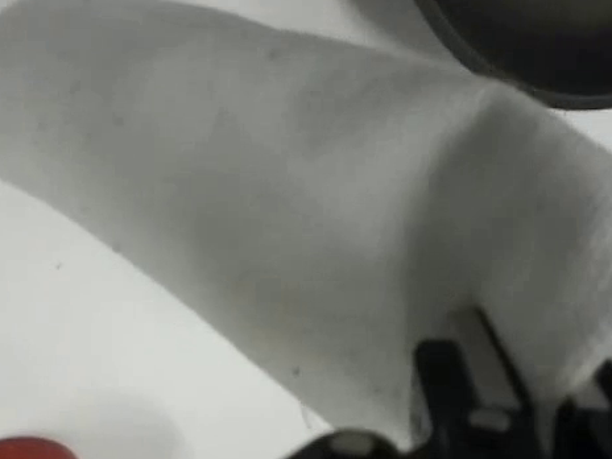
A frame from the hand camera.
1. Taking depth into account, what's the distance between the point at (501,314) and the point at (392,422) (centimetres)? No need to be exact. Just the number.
3
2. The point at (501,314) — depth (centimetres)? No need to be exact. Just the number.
16
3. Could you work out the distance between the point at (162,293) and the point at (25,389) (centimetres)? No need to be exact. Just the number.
7
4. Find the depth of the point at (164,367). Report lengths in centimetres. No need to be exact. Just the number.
45
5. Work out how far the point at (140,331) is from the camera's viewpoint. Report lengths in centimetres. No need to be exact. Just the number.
43
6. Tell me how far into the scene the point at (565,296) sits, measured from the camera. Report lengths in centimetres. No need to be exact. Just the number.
15
